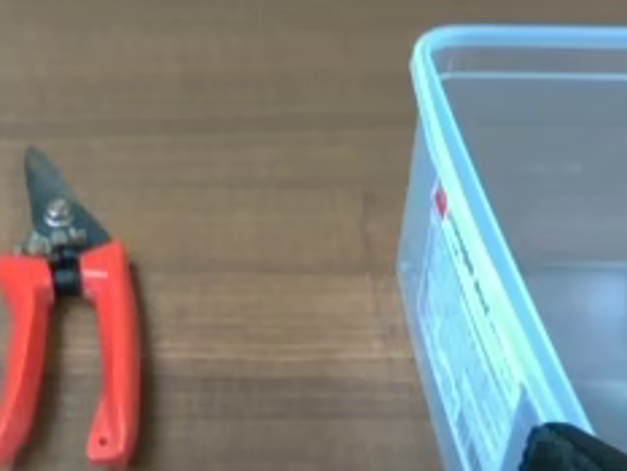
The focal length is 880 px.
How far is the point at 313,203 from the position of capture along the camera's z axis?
15.24 inches

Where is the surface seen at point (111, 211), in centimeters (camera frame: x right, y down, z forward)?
(-8.6, -1.0, 36.7)

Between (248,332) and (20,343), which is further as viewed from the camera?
(248,332)

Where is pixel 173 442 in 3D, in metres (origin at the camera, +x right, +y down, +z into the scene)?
(-0.046, 0.067, 0.288)

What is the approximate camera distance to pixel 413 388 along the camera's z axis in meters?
0.319

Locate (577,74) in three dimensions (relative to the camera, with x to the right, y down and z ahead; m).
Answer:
(0.083, -0.053, 0.305)

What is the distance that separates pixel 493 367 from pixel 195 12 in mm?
349

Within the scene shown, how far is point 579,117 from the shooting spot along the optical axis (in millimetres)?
317

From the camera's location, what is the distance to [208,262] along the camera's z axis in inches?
13.86

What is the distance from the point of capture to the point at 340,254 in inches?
14.34

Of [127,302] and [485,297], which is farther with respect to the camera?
[127,302]

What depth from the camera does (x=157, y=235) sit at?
1.178ft

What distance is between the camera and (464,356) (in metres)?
0.247

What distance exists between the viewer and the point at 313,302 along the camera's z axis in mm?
343

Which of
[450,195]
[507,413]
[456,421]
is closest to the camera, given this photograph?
[507,413]

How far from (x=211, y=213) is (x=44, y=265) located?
3.16 inches

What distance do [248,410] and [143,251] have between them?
0.279 feet

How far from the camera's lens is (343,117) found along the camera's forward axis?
0.438 metres

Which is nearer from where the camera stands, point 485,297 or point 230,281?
point 485,297

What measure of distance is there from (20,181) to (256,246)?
0.364ft

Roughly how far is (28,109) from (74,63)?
0.155 ft

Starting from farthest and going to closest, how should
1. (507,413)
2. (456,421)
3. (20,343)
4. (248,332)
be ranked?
(248,332), (20,343), (456,421), (507,413)

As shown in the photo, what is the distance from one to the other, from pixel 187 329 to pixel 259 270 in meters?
0.043
